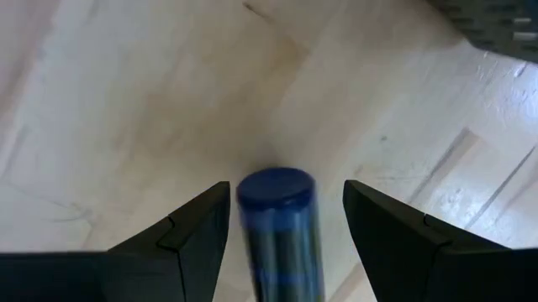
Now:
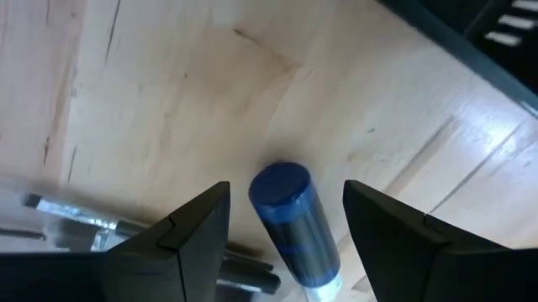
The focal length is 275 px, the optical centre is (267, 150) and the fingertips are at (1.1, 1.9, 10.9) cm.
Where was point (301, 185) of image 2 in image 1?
[300, 192]
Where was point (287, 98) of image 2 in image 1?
[292, 90]
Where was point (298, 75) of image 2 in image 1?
[306, 64]
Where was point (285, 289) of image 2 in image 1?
out of view
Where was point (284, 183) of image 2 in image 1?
[280, 185]
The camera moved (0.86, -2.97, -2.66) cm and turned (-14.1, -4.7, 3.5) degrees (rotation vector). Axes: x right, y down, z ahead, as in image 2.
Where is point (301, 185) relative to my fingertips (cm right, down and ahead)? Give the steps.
Same point in image 1: (300, 192)
Lens distortion: small
Without the rotation = (300, 192) rotated by (14.1, 4.7, -3.5) degrees = (323, 121)
Shift in y = 121 - 185 = -64 px
Pixels from centre = 121 - 150 = -29 px
Depth = (focal length * move down - pixels from centre * move ahead) / shift = (275 * (-2.97) - (-29) * (-2.66)) / (-64) = (-816.75 - 77.14) / (-64) = -893.89 / (-64) = 14.0 cm
Right of the camera = (x - centre x) * depth / focal length = (301 - 267) * 14.0 / 275 = 1.7 cm
Down from the camera = (y - centre y) * depth / focal length = (185 - 150) * 14.0 / 275 = 1.8 cm
From the fingertips = (right, down, depth) - fingertips = (1.7, 1.8, 14.0) - (1.1, 1.9, 10.9) = (0.6, -0.1, 3.1) cm
If I closed now, would that point be between the fingertips? no
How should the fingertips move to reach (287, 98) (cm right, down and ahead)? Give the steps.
Same point in image 1: (292, 90)
Lens distortion: small
Without the rotation = (292, 90) rotated by (14.1, 4.7, -3.5) degrees = (312, 10)
Shift in y = 10 - 98 = -88 px
Pixels from centre = 10 - 150 = -140 px
Depth = (focal length * move down - pixels from centre * move ahead) / shift = (275 * (-2.97) - (-140) * (-2.66)) / (-88) = (-816.75 - 372.4) / (-88) = -1189.15 / (-88) = 13.5 cm
Right of the camera = (x - centre x) * depth / focal length = (287 - 267) * 13.5 / 275 = 1.0 cm
Down from the camera = (y - centre y) * depth / focal length = (98 - 150) * 13.5 / 275 = -2.6 cm
From the fingertips = (right, down, depth) - fingertips = (1.0, -2.6, 13.5) - (1.1, 1.9, 10.9) = (-0.1, -4.5, 2.6) cm
If I closed now, would that point be between the fingertips? no
